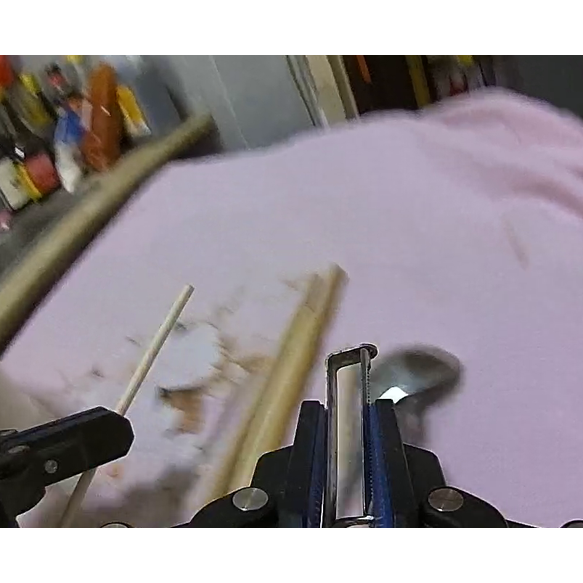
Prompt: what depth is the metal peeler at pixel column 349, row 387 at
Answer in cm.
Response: The camera sees the metal peeler at pixel column 349, row 387 at a depth of 14.9 cm.

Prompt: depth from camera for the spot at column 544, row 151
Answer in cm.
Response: From the lens, the spot at column 544, row 151 is about 26.0 cm away.

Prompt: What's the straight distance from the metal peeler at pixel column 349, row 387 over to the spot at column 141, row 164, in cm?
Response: distance from the metal peeler at pixel column 349, row 387 to the spot at column 141, row 164 is roughly 63.8 cm

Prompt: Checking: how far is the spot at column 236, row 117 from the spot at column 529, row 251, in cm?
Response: The segment joining the spot at column 236, row 117 and the spot at column 529, row 251 has a length of 68.9 cm.

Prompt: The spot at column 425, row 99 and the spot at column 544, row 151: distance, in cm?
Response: The segment joining the spot at column 425, row 99 and the spot at column 544, row 151 has a length of 151.4 cm.

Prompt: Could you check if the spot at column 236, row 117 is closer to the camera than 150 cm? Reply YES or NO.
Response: YES

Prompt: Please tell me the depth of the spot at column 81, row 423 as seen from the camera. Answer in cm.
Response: In camera coordinates, the spot at column 81, row 423 has a depth of 15.2 cm.

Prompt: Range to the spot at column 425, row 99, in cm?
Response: The camera is separated from the spot at column 425, row 99 by 158.1 cm.

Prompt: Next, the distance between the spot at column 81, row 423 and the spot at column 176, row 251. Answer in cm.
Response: In the real scene, the spot at column 81, row 423 and the spot at column 176, row 251 are separated by 22.8 cm, point to point.

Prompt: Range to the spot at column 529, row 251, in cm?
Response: Looking through the camera, the spot at column 529, row 251 is about 21.2 cm away.

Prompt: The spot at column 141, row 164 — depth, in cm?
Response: Measured from the camera, the spot at column 141, row 164 is 67.8 cm away.

